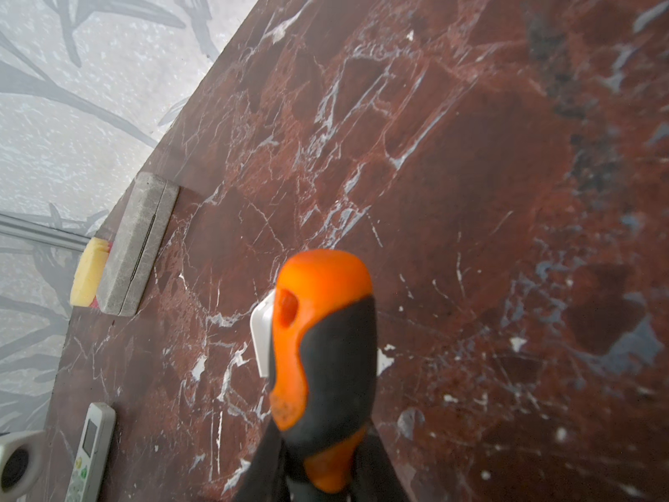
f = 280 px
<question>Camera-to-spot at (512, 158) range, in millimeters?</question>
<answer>~114 millimeters</answer>
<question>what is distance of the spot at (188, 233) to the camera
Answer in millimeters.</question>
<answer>~289 millimeters</answer>
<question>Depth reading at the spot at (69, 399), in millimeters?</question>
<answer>~417 millimeters</answer>
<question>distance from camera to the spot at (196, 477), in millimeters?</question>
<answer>~181 millimeters</answer>
